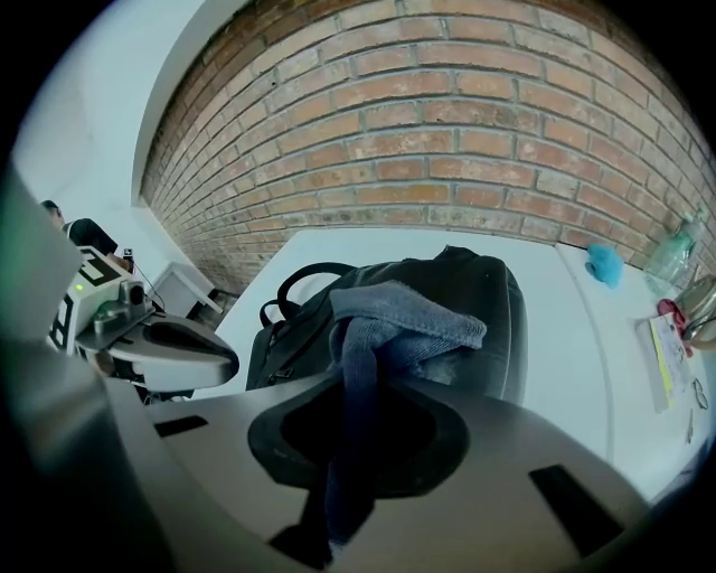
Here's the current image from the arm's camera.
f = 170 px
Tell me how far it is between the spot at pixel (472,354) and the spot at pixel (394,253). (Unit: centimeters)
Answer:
31.2 cm
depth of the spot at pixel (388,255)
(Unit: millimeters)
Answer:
388 mm
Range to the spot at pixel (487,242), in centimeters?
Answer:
35.2 cm
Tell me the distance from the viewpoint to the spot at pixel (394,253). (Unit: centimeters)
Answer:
38.9 cm
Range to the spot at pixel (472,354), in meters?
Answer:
0.104 m
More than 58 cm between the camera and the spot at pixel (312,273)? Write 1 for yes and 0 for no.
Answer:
0
